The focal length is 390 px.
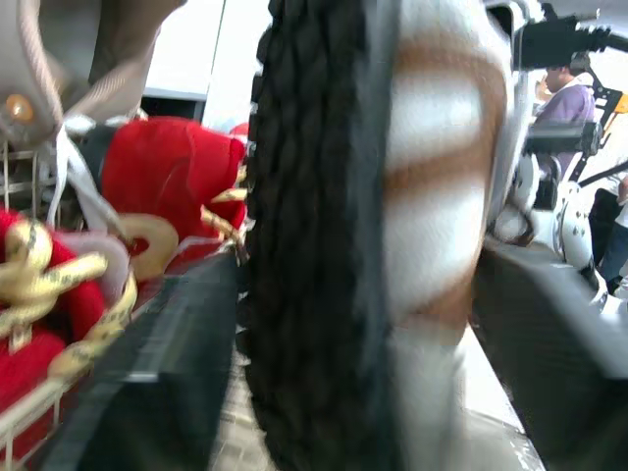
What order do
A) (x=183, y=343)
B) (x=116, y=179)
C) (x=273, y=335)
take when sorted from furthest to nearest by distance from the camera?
1. (x=116, y=179)
2. (x=273, y=335)
3. (x=183, y=343)

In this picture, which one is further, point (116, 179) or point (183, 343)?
point (116, 179)

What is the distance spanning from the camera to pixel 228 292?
8.8 centimetres

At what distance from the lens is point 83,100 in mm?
178

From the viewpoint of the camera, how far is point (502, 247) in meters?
0.084

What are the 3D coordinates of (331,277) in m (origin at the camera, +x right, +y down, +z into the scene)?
(0.003, 0.008, 0.072)

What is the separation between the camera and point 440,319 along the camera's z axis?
0.254ft

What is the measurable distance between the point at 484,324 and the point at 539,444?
0.080 feet

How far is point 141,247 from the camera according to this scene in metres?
0.173

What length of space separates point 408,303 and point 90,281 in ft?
0.306

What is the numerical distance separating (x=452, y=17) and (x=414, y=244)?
4.2cm

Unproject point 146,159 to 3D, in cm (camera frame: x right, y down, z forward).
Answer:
(-7.4, -3.2, 16.8)

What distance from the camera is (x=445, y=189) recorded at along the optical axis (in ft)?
0.242

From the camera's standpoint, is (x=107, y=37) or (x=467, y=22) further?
(x=107, y=37)

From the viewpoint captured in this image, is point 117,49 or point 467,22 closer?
point 467,22

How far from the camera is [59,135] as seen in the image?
14.2 cm

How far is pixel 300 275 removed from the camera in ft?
0.256

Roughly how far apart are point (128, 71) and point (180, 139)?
0.177 feet

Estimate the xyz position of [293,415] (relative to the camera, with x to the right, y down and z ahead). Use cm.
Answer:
(-0.5, 4.0, 8.4)

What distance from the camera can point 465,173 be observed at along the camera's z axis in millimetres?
76

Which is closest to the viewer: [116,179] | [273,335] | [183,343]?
[183,343]
